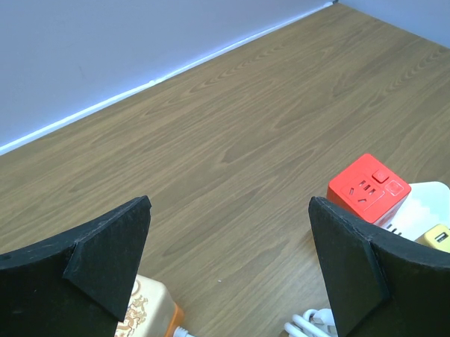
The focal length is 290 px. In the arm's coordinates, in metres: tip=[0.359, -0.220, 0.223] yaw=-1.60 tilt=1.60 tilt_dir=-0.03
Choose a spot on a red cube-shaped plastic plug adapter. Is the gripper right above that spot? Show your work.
Red cube-shaped plastic plug adapter: pixel (367, 189)
Spot straight below the gripper: (244, 314)
Error right in the picture ≈ 0.128 m
Error up in the picture ≈ 0.093 m
Picture right, in the arm's axes = (cos(yaw), sin(yaw)) = (cos(-1.60), sin(-1.60)) = (-0.029, -1.000)
Picture up, in the arm's axes = (-sin(yaw), cos(yaw)) = (1.000, -0.029)
Move = error right × picture right + error up × picture up = 0.128 × (-0.029, -1.000) + 0.093 × (1.000, -0.029) = (0.089, -0.131) m
Goal = tip + move = (0.359, -0.220) + (0.089, -0.131) = (0.448, -0.351) m
Distance to move = √(0.089² + (-0.131)²) = 0.158 m
Lined up (within 0.02 m)? 0.158 ≥ 0.02, so no
